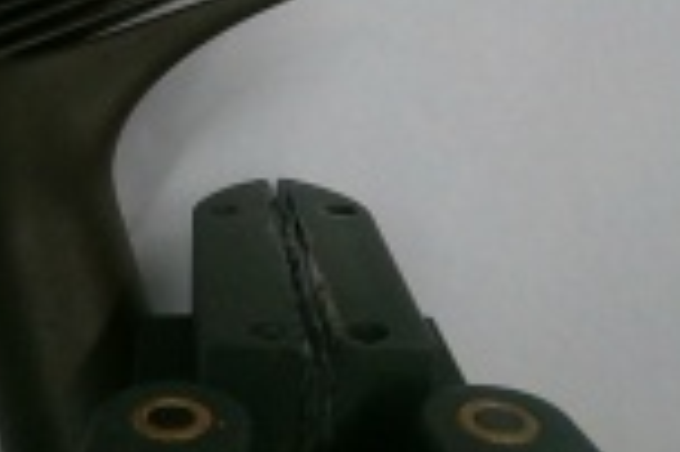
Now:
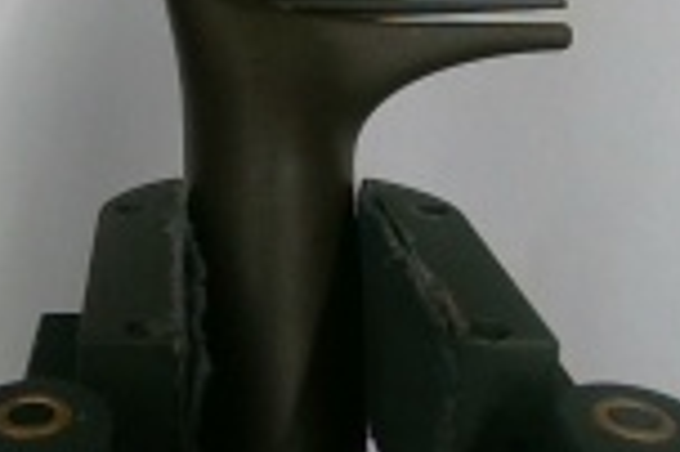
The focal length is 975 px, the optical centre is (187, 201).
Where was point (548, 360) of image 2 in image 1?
on the gripper
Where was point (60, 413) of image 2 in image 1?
on the gripper
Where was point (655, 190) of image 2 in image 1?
out of view
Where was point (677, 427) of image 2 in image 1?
on the gripper
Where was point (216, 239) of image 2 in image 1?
on the gripper
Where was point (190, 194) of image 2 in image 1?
on the gripper
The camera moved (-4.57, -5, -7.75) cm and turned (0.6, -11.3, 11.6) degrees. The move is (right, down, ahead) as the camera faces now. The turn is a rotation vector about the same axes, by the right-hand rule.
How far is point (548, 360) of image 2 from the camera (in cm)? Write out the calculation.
Same point in image 1: it moves with the camera, so can't triangulate
Estimated depth ≈ 7.2 cm
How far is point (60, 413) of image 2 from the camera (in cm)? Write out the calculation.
Same point in image 1: it moves with the camera, so can't triangulate
Estimated depth ≈ 7.1 cm
